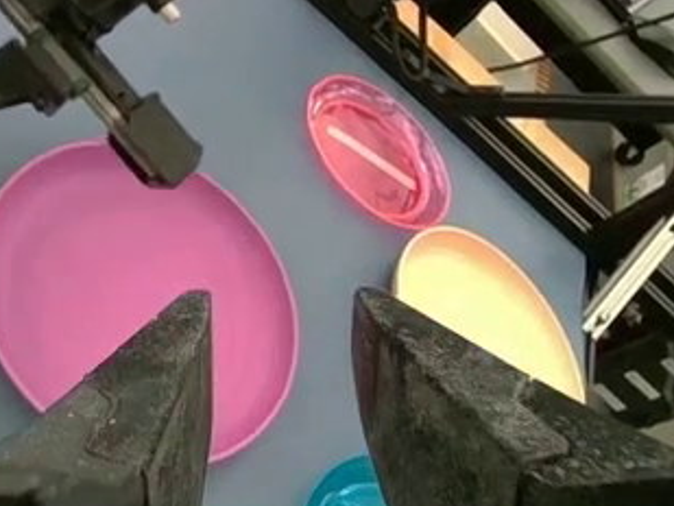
Would you say pixel (x=145, y=131) or pixel (x=297, y=136) is farther from the camera? Answer in JSON.
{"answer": "pixel (x=297, y=136)"}

Kindly provide the distance between pixel (x=94, y=77) and pixel (x=232, y=278). Use centimeters. Answer in JSON.
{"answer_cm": 20.7}

What's the length of the vector from pixel (x=9, y=286) to pixel (x=201, y=430)? Use centimeters. Answer in JSON.
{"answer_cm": 29.6}

Is the separation between pixel (x=618, y=295) and the camera under 50 cm? Answer in JSON.
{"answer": false}

